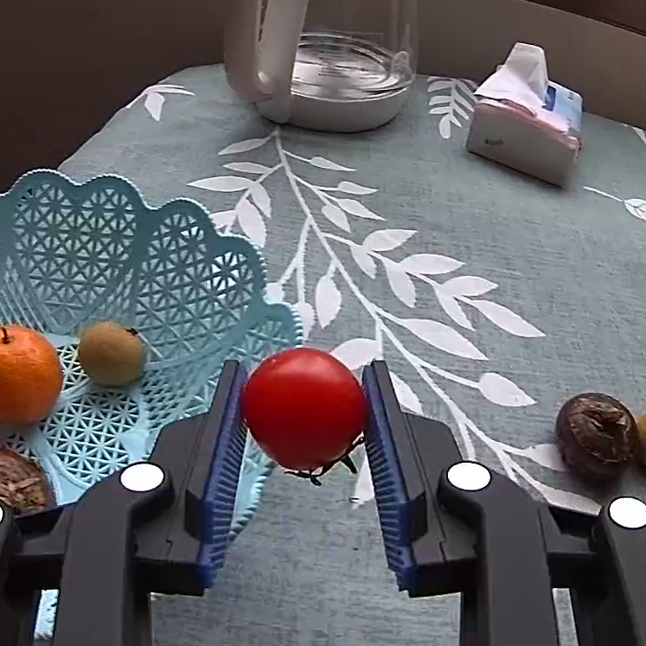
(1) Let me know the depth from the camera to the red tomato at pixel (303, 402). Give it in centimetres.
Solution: Approximately 10.5 centimetres.
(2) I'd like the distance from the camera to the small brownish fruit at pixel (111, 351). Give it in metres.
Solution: Approximately 0.202 metres.
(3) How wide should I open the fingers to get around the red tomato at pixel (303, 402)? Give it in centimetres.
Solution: Approximately 2.5 centimetres.
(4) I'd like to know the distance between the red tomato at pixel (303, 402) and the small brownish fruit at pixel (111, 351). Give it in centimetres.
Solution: Approximately 12.5 centimetres.
